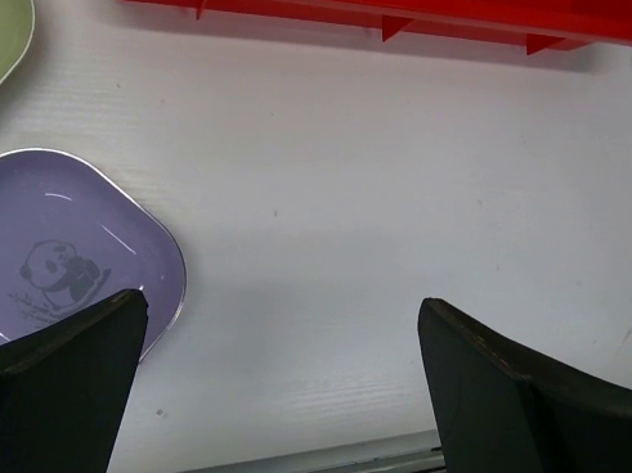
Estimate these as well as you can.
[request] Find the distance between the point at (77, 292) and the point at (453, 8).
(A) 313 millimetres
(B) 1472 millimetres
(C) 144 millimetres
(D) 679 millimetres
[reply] A
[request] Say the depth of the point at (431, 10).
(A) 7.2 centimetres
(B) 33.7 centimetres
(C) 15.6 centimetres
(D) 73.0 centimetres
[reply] B
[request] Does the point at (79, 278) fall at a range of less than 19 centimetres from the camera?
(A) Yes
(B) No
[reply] B
